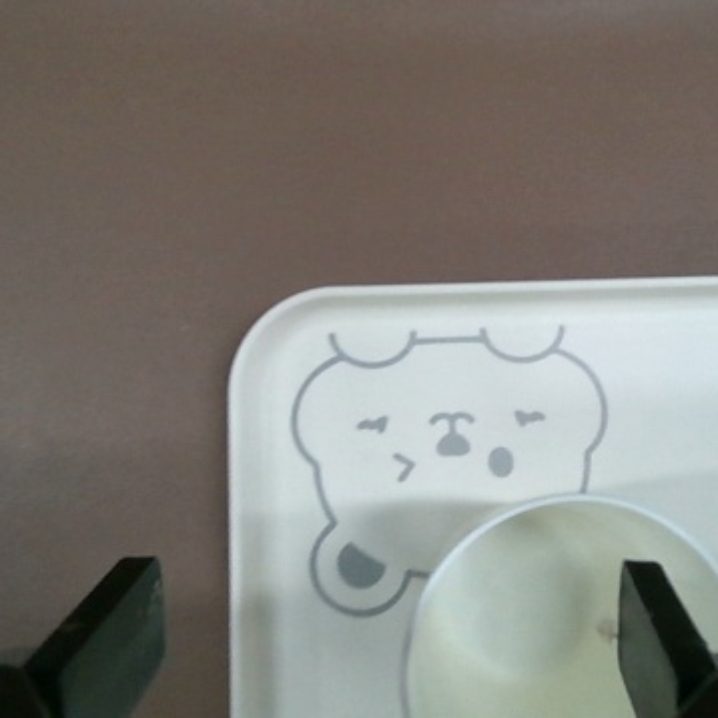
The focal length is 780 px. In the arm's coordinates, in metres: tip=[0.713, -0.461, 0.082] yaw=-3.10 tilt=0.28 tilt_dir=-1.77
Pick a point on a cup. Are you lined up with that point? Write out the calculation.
Cup: pixel (510, 676)
Spot straight below the gripper: (390, 554)
Gap right in the image ≈ 0.037 m
Gap up in the image ≈ -0.037 m
Image right, in the arm's axes = (cos(yaw), sin(yaw)) = (cos(-3.10), sin(-3.10)) = (-0.999, -0.042)
Image up, in the arm's axes = (-sin(yaw), cos(yaw)) = (0.042, -0.999)
Move = gap right × image right + gap up × image up = 0.037 × (-0.999, -0.042) + (-0.037) × (0.042, -0.999) = (-0.039, 0.035) m
Goal = tip + move = (0.713, -0.461) + (-0.039, 0.035) = (0.674, -0.426) m
Distance to move = √((-0.039)² + 0.035²) = 0.052 m
Lined up (within 0.02 m)? 0.052 ≥ 0.02, so no
